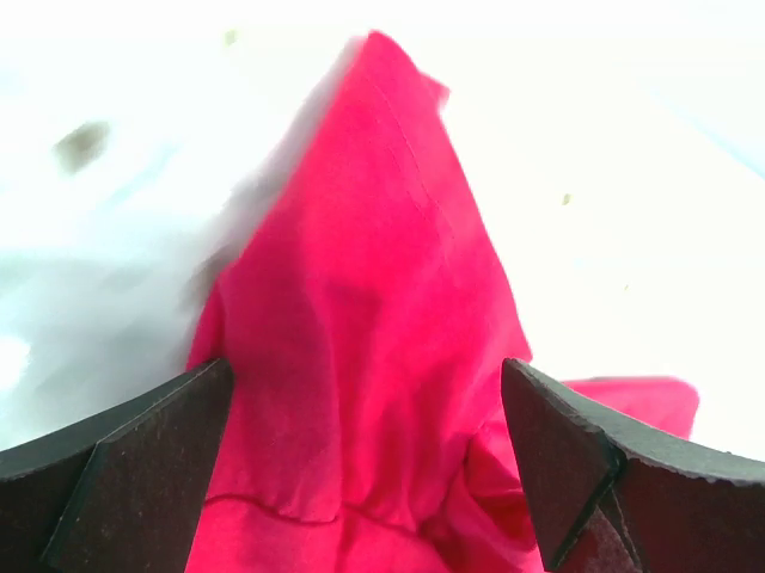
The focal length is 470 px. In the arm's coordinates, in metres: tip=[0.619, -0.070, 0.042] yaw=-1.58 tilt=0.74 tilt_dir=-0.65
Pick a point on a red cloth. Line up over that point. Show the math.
Red cloth: pixel (362, 319)
Going straight down, the gripper lands at: (344, 350)
Error right in the image ~ 0.007 m
Error up in the image ~ 0.010 m
Image right, in the arm's axes = (cos(yaw), sin(yaw)) = (cos(-1.58), sin(-1.58)) = (-0.009, -1.000)
Image up, in the arm's axes = (-sin(yaw), cos(yaw)) = (1.000, -0.009)
Move = error right * image right + error up * image up = 0.007 * (-0.009, -1.000) + 0.010 * (1.000, -0.009) = (0.010, -0.007) m
Target = tip + move = (0.619, -0.070) + (0.010, -0.007) = (0.629, -0.077) m
Length of the move = sqrt(0.010**2 + (-0.007)**2) = 0.012 m
Lined up before the move (within 0.02 m)? 0.012 < 0.02, so yes
